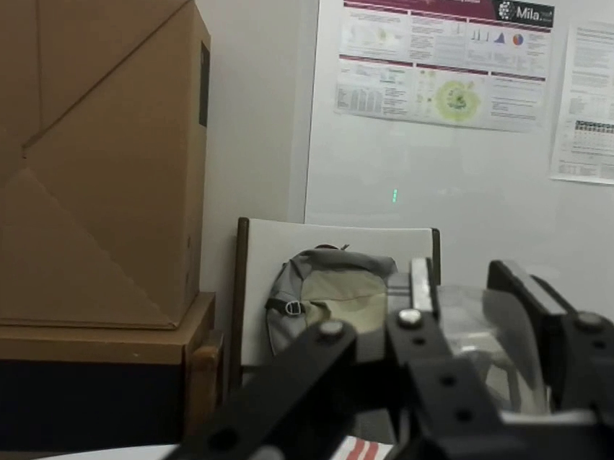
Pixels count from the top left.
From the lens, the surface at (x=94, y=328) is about 1110 mm away.
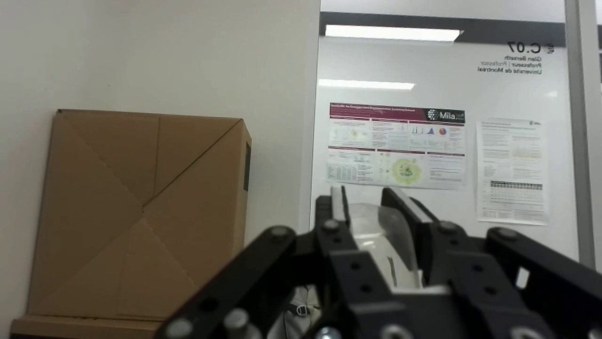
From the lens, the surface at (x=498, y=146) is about 1726 mm away.
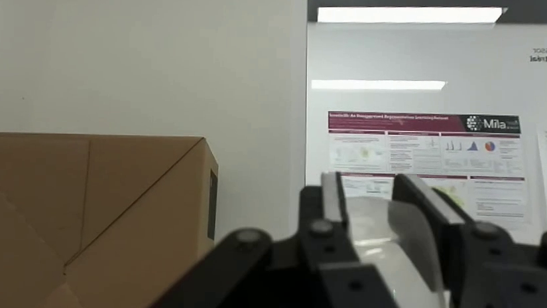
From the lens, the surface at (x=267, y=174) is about 1436 mm away.
